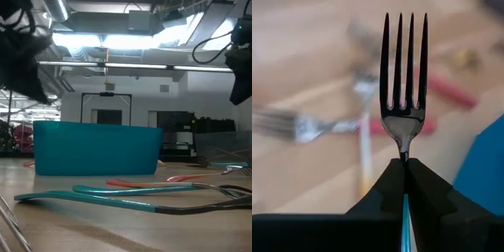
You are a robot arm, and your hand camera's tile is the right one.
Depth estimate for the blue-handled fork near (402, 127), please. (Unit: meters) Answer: 0.109
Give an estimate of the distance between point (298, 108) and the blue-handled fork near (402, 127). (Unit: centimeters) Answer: 16.0
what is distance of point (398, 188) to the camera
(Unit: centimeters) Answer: 7.3
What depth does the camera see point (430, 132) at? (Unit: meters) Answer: 0.267
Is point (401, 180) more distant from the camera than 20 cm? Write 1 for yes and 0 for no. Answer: 0
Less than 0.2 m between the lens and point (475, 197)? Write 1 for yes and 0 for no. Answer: 0
